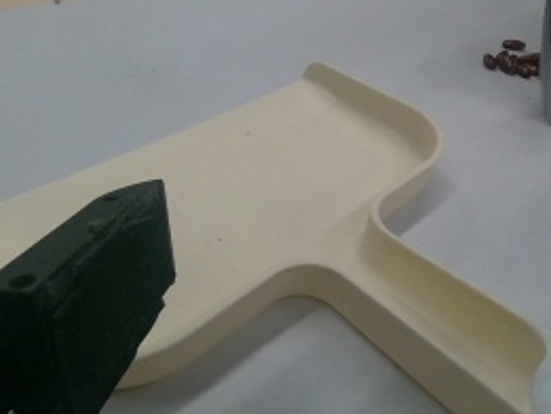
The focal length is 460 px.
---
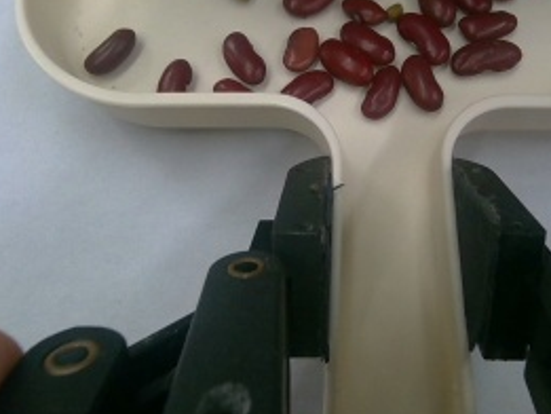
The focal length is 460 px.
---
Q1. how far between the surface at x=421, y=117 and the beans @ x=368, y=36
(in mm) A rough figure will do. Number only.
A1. 24

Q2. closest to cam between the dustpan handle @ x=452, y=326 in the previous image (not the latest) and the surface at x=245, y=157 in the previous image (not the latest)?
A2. dustpan handle @ x=452, y=326 in the previous image (not the latest)

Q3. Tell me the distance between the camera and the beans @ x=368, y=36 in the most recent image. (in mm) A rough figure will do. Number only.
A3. 108

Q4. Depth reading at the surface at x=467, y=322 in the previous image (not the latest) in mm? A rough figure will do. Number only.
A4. 137

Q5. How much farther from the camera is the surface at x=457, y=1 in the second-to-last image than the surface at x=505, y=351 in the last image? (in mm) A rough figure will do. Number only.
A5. 304

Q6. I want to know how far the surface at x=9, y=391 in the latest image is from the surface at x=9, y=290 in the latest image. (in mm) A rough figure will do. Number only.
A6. 78

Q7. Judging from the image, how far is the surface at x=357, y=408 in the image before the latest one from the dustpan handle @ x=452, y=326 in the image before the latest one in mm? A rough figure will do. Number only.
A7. 40

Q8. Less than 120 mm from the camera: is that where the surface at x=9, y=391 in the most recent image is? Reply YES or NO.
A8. YES

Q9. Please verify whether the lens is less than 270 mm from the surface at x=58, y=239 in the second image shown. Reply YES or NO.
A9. YES

